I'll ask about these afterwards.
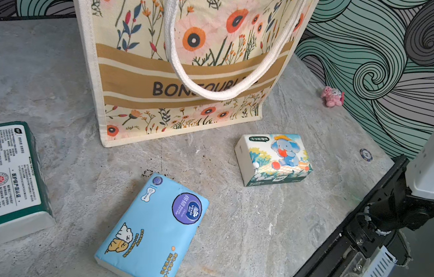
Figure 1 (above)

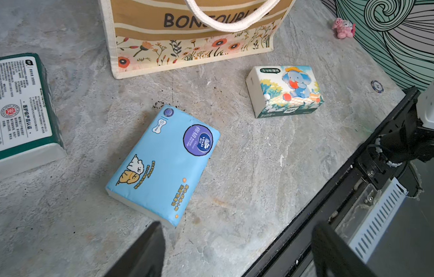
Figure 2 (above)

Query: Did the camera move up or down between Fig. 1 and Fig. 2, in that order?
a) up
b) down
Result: b)
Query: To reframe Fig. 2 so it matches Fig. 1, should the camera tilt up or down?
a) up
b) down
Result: a)
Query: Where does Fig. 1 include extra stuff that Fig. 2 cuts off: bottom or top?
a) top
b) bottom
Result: a)
